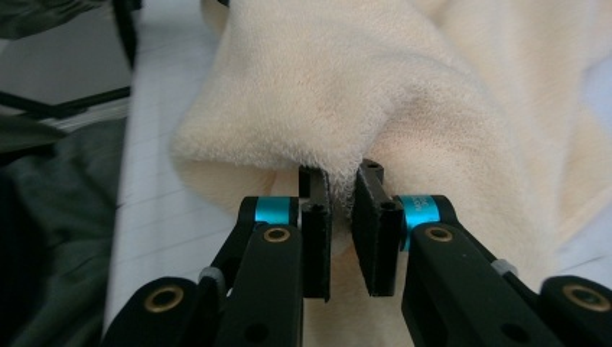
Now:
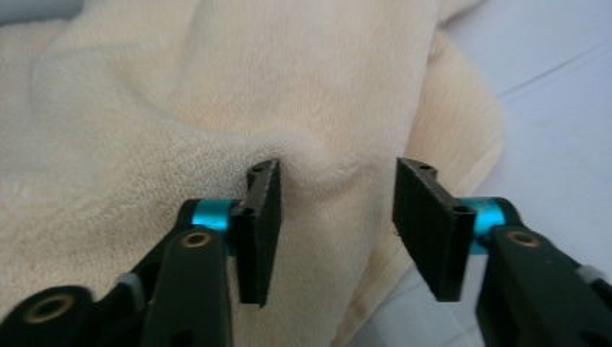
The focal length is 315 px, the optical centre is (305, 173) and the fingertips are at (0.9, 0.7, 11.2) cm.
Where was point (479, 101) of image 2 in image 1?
[605, 145]
